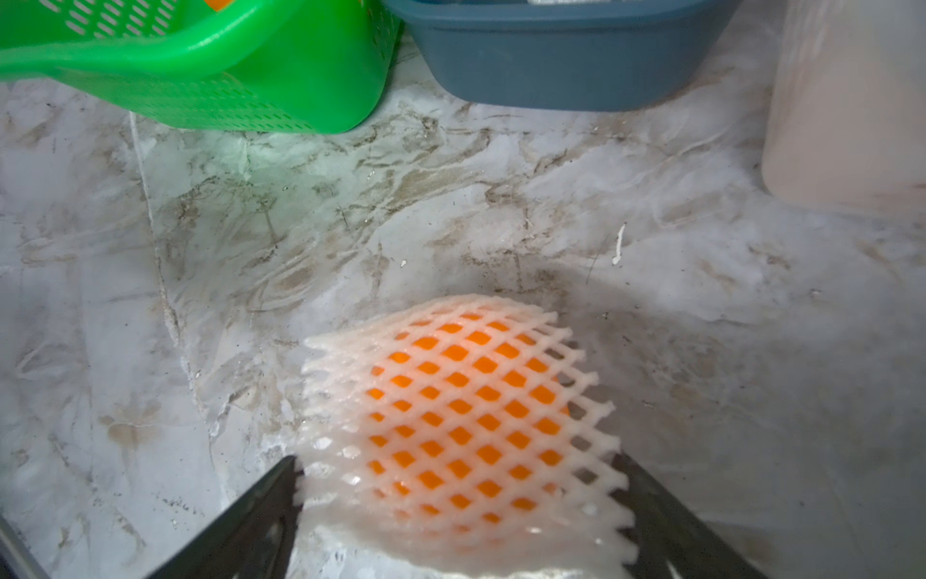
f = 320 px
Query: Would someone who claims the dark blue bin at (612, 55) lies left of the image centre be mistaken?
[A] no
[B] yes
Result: B
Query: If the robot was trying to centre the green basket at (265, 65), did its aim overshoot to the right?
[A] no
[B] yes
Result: B
